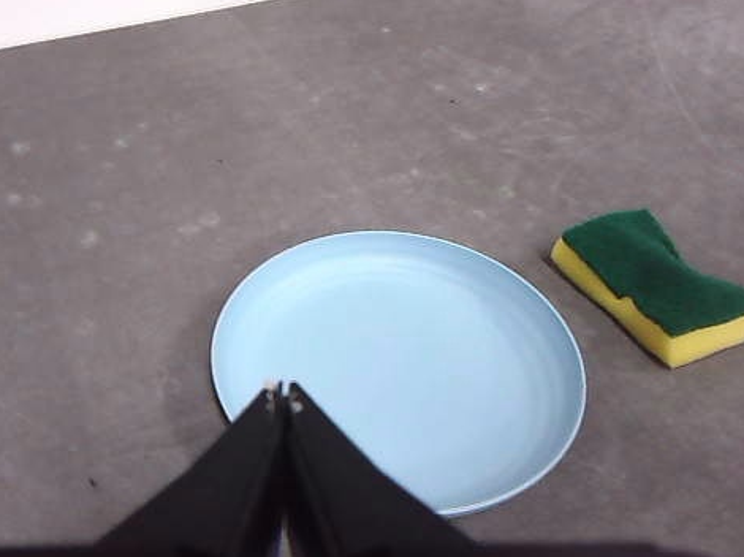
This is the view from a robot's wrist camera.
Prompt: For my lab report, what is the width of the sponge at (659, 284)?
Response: 59 mm.

